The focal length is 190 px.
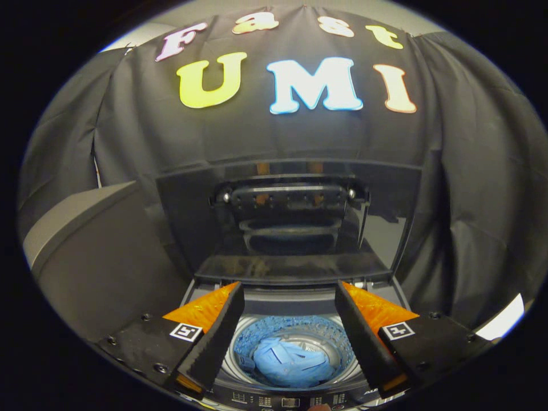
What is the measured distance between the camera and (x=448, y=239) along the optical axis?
529 millimetres

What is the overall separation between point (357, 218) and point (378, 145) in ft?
1.95

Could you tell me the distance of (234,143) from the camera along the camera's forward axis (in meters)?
0.70

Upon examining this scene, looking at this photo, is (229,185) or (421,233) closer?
(229,185)

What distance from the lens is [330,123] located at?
24.38 inches

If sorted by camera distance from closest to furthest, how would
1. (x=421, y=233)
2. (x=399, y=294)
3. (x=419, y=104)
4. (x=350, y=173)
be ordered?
(x=350, y=173), (x=399, y=294), (x=419, y=104), (x=421, y=233)

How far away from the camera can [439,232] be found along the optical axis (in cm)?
61.8

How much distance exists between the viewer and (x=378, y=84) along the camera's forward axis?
51.0 centimetres

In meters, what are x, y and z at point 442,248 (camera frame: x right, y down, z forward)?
(0.775, 0.219, 0.578)

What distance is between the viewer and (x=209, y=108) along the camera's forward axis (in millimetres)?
642

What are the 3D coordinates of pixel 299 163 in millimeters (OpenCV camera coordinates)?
(26, -51, 193)

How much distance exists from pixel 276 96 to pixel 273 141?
0.21 m

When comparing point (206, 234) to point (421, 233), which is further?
point (421, 233)

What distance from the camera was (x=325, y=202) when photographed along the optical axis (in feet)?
0.68

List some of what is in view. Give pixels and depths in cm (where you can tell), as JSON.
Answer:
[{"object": "dark grey top-loading washing machine", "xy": [287, 297]}, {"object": "black ribbed handle bar", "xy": [290, 197], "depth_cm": 20.7}, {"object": "light blue crumpled garment", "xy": [287, 362]}, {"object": "grey boxy panel", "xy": [88, 251]}, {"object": "blue perforated wall", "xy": [316, 330]}, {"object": "dark glossy hinged lid", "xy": [287, 228], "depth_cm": 23.4}]

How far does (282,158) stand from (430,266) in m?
0.94

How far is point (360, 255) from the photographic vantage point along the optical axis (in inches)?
9.49

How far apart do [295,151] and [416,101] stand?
629 mm
